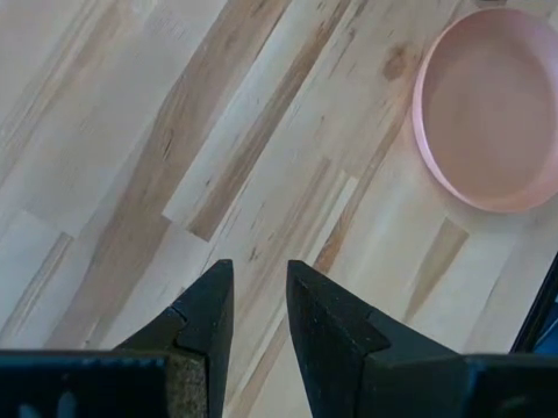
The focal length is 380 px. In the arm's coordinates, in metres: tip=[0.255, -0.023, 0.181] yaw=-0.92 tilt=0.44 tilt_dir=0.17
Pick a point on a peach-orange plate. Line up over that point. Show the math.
Peach-orange plate: pixel (500, 110)
Spot straight below the gripper: (191, 244)
Offset right in the image ~ 0.299 m
Offset up in the image ~ 0.127 m
Image right, in the arm's axes = (cos(yaw), sin(yaw)) = (cos(-0.92), sin(-0.92)) = (0.606, -0.796)
Image up, in the arm's axes = (-sin(yaw), cos(yaw)) = (0.796, 0.606)
Move = offset right * image right + offset up * image up = 0.299 * (0.606, -0.796) + 0.127 * (0.796, 0.606) = (0.282, -0.161) m
Goal = tip + move = (0.255, -0.023) + (0.282, -0.161) = (0.537, -0.184) m
Length of the move = sqrt(0.282**2 + (-0.161)**2) = 0.325 m
Lined up already (within 0.02 m)? 0.325 >= 0.02, so no
